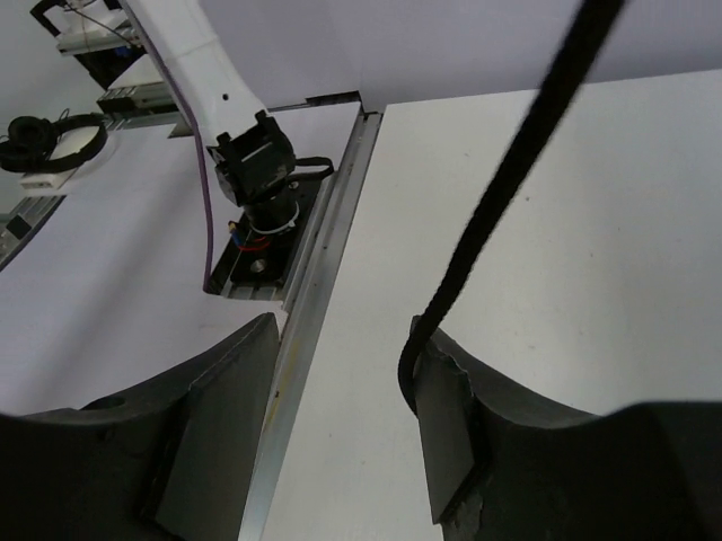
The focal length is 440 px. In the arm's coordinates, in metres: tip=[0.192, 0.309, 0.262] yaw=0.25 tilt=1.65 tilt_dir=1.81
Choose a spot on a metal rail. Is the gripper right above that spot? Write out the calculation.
Metal rail: pixel (317, 293)
Going straight down, the gripper lands at: (409, 524)
Offset right in the image ≈ -0.088 m
Offset up in the image ≈ 0.238 m
Image right, in the arm's axes = (cos(yaw), sin(yaw)) = (cos(0.25), sin(0.25)) = (0.969, 0.247)
Image up, in the arm's axes = (-sin(yaw), cos(yaw)) = (-0.247, 0.969)
Move = offset right × image right + offset up × image up = -0.088 × (0.969, 0.247) + 0.238 × (-0.247, 0.969) = (-0.144, 0.209) m
Target = tip + move = (0.192, 0.309) + (-0.144, 0.209) = (0.048, 0.518) m
Length of the move = √((-0.144)² + 0.209²) = 0.254 m
Lined up (within 0.02 m)? 0.254 ≥ 0.02, so no
